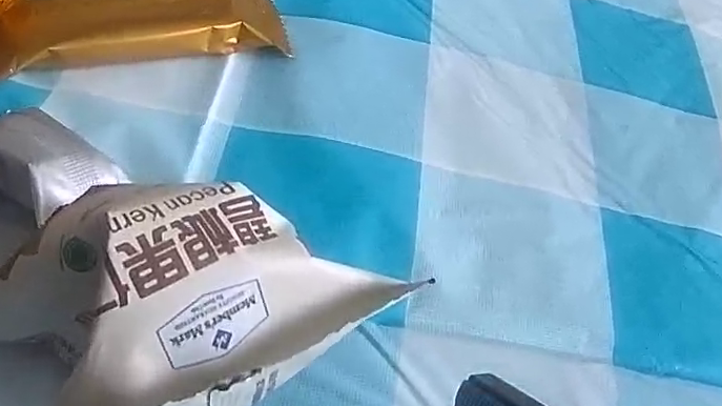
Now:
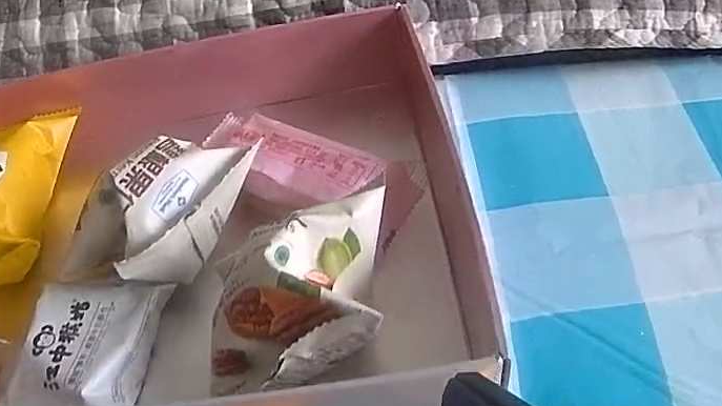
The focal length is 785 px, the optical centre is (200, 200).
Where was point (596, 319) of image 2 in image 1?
out of view
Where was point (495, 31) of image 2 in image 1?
out of view
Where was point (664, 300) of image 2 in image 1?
out of view
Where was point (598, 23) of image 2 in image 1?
out of view
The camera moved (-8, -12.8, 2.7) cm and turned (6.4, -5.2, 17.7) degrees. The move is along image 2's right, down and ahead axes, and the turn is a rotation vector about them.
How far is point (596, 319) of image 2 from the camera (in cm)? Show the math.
In image 1: out of view, so can't triangulate
Estimated depth ≈ 26.3 cm
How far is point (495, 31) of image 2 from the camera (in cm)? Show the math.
In image 1: out of view, so can't triangulate
Estimated depth ≈ 35.8 cm
